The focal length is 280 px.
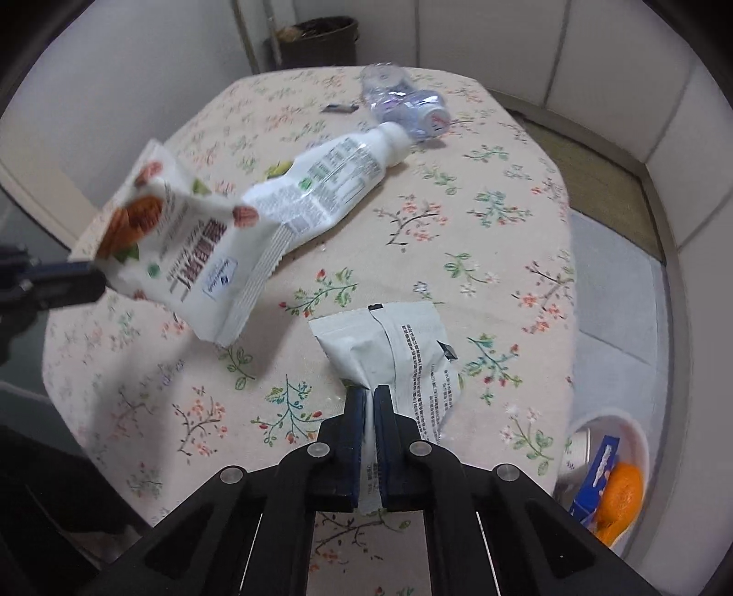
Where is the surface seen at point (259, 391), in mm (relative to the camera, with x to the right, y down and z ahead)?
(-68, 44, 165)

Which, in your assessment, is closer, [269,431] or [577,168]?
[269,431]

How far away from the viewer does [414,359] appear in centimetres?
12.3

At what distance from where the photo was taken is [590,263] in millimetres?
444

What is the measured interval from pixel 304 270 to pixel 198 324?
0.306 feet

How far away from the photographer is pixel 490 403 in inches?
5.84

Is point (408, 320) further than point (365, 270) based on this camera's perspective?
No

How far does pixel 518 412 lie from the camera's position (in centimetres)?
14.4

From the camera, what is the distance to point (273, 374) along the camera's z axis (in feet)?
0.551

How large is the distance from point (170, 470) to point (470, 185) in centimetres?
32.6

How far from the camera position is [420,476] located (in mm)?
67

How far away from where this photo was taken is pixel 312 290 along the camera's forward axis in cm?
18.5

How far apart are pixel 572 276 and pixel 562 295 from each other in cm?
2.5

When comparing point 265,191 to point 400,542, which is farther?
point 265,191

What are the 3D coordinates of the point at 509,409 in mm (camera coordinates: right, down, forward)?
(83, 51, 145)

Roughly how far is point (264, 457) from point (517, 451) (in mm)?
152

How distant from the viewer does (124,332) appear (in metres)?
0.194

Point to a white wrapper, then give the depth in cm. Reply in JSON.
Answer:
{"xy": [394, 349], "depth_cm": 11.8}
